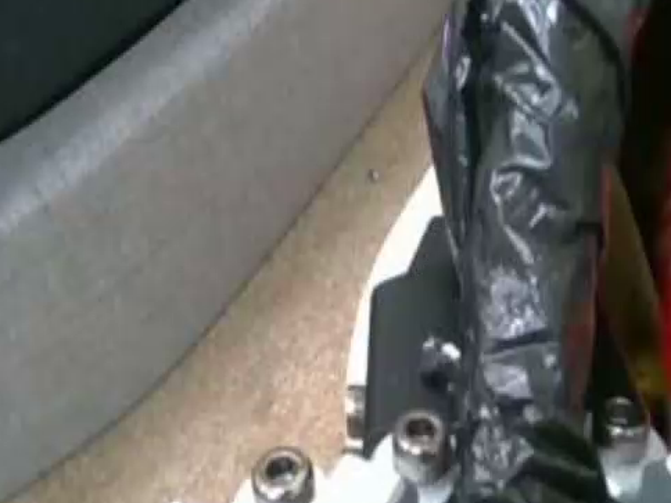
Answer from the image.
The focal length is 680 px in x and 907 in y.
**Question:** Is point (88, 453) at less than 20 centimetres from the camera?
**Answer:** No.

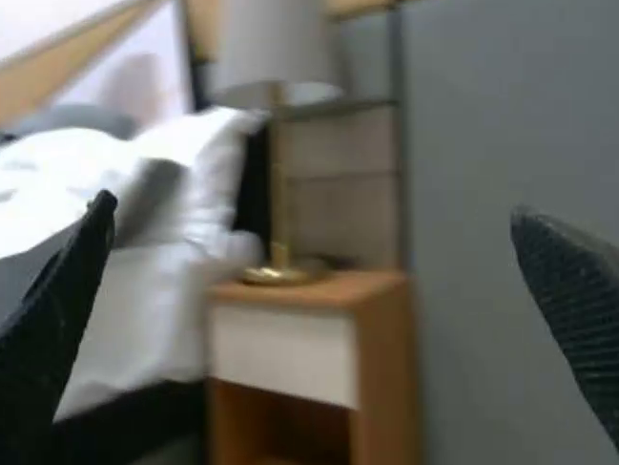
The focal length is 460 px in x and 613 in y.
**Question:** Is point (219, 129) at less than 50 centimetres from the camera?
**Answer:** No.

